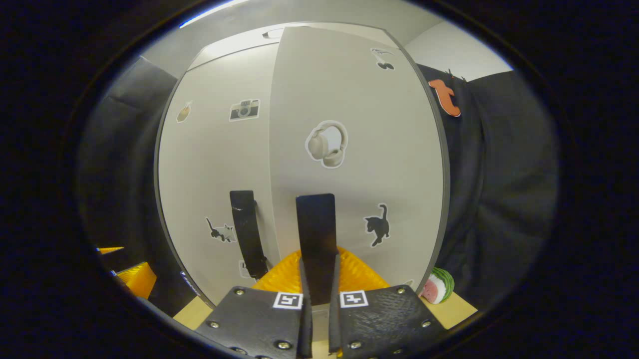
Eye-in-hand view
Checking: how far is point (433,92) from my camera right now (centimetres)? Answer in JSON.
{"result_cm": 52.3}
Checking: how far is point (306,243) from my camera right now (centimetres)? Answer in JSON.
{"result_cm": 12.3}
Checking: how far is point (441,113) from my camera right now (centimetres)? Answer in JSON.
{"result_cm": 53.6}
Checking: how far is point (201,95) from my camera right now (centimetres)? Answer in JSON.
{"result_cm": 19.4}
